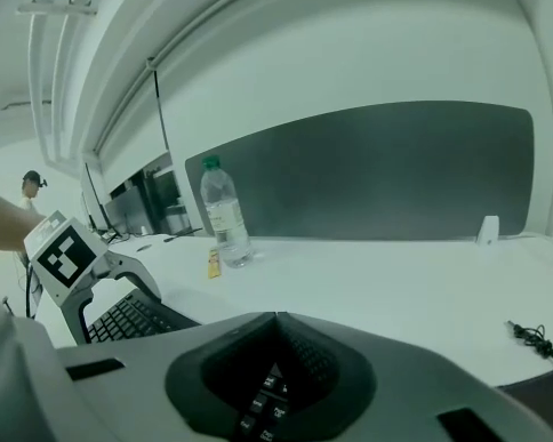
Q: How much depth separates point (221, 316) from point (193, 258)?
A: Roughly 20.0 cm.
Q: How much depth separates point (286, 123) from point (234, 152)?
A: Roughly 6.9 cm.
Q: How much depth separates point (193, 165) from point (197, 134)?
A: Roughly 32.6 cm.
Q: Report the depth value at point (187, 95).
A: Depth: 71.3 cm.
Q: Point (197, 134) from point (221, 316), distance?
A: I get 84.6 cm.
